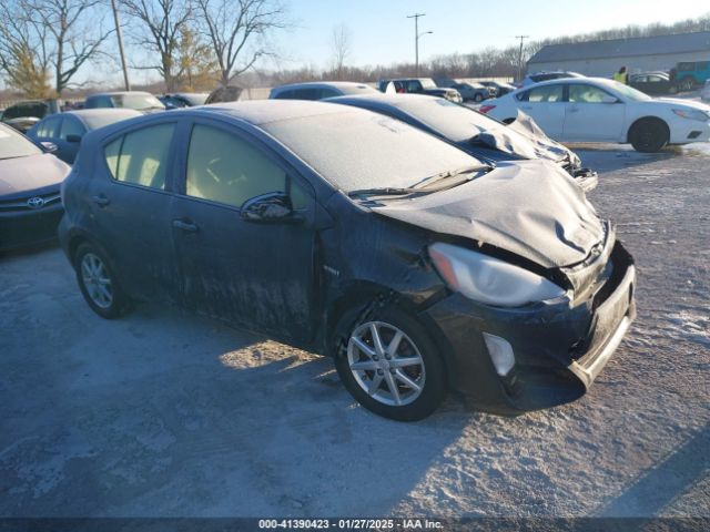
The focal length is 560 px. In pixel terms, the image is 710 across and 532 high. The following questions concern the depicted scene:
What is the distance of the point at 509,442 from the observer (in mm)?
2740

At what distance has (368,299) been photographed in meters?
2.86

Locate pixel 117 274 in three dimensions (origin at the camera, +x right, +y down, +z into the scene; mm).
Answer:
(-1821, 64, 4250)

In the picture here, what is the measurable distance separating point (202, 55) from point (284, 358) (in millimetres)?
44419

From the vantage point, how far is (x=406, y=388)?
2910 millimetres

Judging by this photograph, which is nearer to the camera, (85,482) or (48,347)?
(85,482)

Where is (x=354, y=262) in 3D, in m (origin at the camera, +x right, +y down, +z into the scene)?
(0.00, -0.02, 2.83)

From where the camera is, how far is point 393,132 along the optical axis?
3939mm

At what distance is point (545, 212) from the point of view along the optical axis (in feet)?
10.0

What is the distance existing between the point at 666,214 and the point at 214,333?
5.44 meters

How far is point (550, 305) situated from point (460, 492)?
92 cm

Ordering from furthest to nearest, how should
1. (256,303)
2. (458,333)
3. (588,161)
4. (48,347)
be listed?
(588,161)
(48,347)
(256,303)
(458,333)

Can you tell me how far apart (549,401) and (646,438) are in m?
0.57

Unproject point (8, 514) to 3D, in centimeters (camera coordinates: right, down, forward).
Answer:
(-153, 110, 245)

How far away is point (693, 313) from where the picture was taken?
13.1 ft

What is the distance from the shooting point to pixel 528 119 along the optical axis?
25.8 ft

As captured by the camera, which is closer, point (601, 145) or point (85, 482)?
point (85, 482)

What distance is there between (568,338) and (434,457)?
844 millimetres

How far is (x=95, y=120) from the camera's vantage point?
9828 mm

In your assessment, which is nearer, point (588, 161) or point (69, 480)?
point (69, 480)

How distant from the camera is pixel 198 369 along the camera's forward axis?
3.63 metres

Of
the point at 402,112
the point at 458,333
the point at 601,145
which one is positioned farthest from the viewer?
the point at 601,145

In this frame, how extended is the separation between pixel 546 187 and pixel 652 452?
1.58 meters
